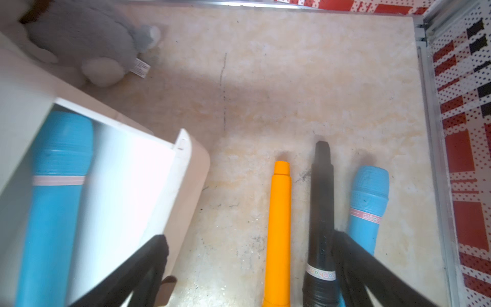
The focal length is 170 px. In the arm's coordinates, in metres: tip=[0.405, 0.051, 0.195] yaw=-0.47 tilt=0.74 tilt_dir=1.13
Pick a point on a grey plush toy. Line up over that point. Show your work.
Grey plush toy: at (88, 45)
Spot straight below the gripper: (249, 220)
Error right in the picture: about -0.246 m
Error up in the picture: about 0.234 m
Picture right, in the arm's axes = (cos(yaw), sin(yaw)) = (cos(-0.47), sin(-0.47)) = (0.892, -0.453)
Picture up, in the arm's axes = (-sin(yaw), cos(yaw)) = (0.453, 0.892)
Move = error right * picture right + error up * picture up = -0.246 * (0.892, -0.453) + 0.234 * (0.453, 0.892) = (-0.113, 0.320) m
Target = tip + move = (0.405, 0.051) + (-0.113, 0.320) = (0.292, 0.371) m
Distance to move = sqrt((-0.113)^2 + 0.320^2) = 0.339 m
Lined up before moving (within 0.02 m)? 0.339 >= 0.02, so no
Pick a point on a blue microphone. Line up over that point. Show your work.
Blue microphone: at (55, 191)
Spot straight below the gripper: (249, 220)
Error right in the picture: about -0.190 m
Error up in the picture: about 0.031 m
Picture right, in the arm's axes = (cos(yaw), sin(yaw)) = (cos(-0.47), sin(-0.47)) = (0.892, -0.453)
Picture up, in the arm's axes = (-sin(yaw), cos(yaw)) = (0.453, 0.892)
Move = error right * picture right + error up * picture up = -0.190 * (0.892, -0.453) + 0.031 * (0.453, 0.892) = (-0.155, 0.114) m
Target = tip + move = (0.405, 0.051) + (-0.155, 0.114) = (0.250, 0.165) m
Distance to move = sqrt((-0.155)^2 + 0.114^2) = 0.192 m
Lined up before moving (within 0.02 m)? 0.192 >= 0.02, so no
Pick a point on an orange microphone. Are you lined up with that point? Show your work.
Orange microphone: at (278, 226)
Spot straight below the gripper: (249, 220)
Error right in the picture: about 0.040 m
Error up in the picture: about -0.006 m
Picture right, in the arm's axes = (cos(yaw), sin(yaw)) = (cos(-0.47), sin(-0.47)) = (0.892, -0.453)
Picture up, in the arm's axes = (-sin(yaw), cos(yaw)) = (0.453, 0.892)
Move = error right * picture right + error up * picture up = 0.040 * (0.892, -0.453) + (-0.006) * (0.453, 0.892) = (0.033, -0.023) m
Target = tip + move = (0.405, 0.051) + (0.033, -0.023) = (0.438, 0.028) m
Distance to move = sqrt(0.033^2 + (-0.023)^2) = 0.040 m
Lined up (within 0.02 m)? 0.040 >= 0.02, so no
